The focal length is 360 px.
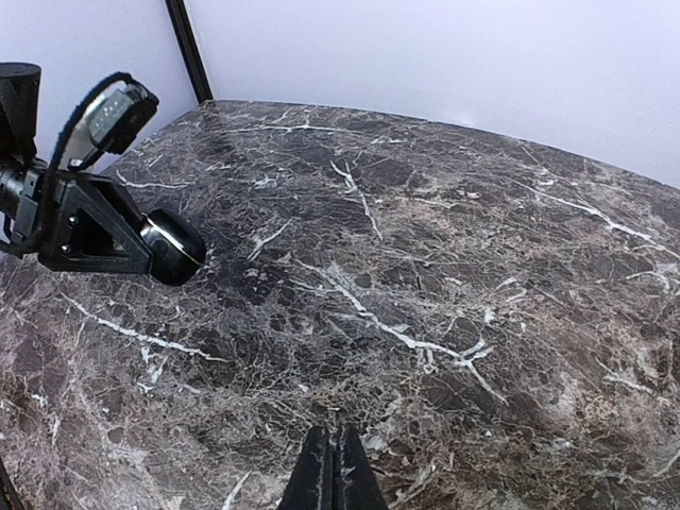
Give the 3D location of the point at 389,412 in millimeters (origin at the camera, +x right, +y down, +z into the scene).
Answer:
(42, 110, 237)

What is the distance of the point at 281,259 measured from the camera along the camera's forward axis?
36.0 cm

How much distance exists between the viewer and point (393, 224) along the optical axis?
0.373m

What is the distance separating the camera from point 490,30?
0.409m

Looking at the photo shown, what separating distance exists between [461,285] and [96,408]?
0.347 metres

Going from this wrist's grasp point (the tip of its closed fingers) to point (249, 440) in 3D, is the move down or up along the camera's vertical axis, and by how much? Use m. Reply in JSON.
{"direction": "down", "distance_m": 0.081}

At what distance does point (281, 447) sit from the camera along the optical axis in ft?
0.750

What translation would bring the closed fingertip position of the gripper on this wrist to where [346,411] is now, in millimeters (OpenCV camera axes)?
(12, 58, 148)

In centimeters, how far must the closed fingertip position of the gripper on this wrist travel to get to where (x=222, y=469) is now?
17.8

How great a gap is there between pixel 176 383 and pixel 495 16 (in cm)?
57.5

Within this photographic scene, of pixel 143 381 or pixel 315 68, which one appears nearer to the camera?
pixel 143 381

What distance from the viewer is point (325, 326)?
29.7 cm

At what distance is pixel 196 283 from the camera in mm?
355

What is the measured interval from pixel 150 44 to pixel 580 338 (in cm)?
91.0

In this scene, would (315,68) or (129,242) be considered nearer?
(129,242)

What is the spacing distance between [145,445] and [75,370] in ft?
0.419

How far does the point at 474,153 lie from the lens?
449mm

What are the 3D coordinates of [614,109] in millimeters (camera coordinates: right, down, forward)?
(398, -204, 373)

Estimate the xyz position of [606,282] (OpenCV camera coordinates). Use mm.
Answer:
(261, 25, 275)

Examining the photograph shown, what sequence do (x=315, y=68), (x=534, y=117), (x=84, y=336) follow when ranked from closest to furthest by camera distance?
(x=84, y=336) < (x=534, y=117) < (x=315, y=68)

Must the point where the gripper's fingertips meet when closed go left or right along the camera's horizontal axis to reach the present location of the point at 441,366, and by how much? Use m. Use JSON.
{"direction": "right", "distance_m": 0.083}

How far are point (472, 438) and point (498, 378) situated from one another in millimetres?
51

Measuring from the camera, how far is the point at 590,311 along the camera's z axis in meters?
0.259

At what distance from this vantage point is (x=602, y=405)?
202 mm

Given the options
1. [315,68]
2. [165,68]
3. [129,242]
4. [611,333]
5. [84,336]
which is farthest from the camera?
[165,68]

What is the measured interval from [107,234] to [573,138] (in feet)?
1.915

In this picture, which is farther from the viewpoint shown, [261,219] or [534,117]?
[534,117]
